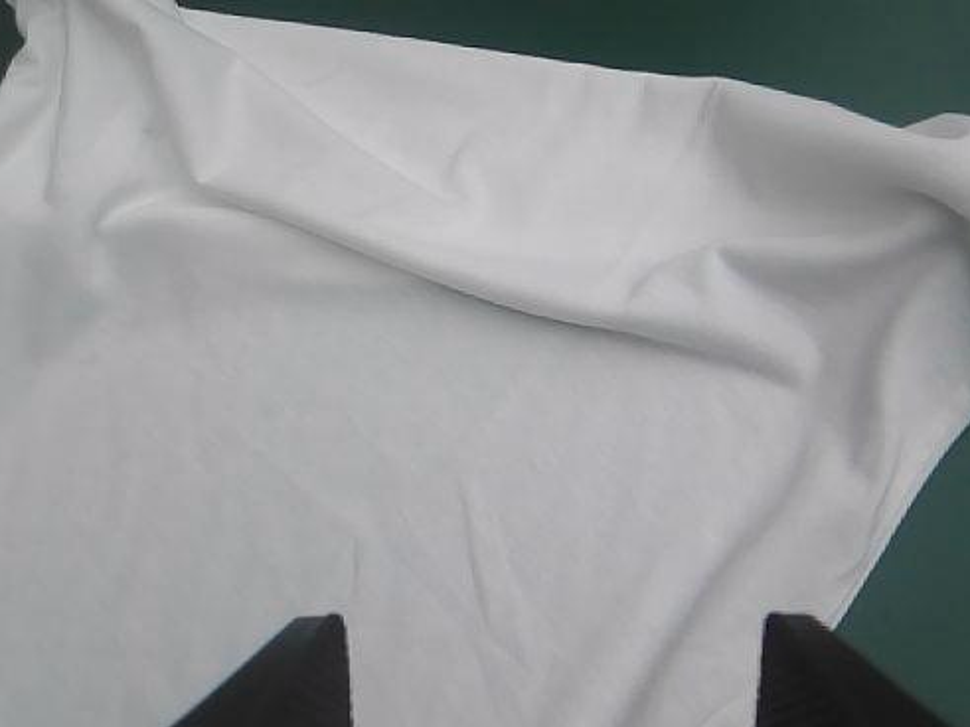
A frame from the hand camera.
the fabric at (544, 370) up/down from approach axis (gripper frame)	42 millimeters down
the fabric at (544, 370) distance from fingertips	270 millimeters
